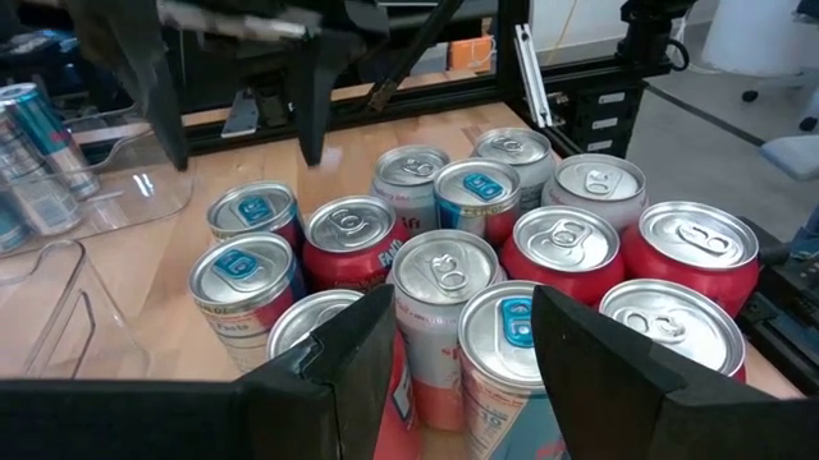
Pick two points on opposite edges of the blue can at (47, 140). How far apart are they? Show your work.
True size ≈ 3.5 cm
Edge pixels: (37, 148), (64, 127)
Size in the image = √((64 − 37)² + (148 − 127)²) = 34 px
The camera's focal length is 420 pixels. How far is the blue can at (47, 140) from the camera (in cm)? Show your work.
Distance = focal length × true size ÷ size in the image = 420 × 3.5 ÷ 34 = 43.2 cm
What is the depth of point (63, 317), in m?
0.241
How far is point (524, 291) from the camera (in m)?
0.176
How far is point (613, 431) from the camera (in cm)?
6.6
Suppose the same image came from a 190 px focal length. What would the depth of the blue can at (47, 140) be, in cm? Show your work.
Distance = focal length × true size ÷ size in the image = 190 × 3.5 ÷ 34 = 19.6 cm
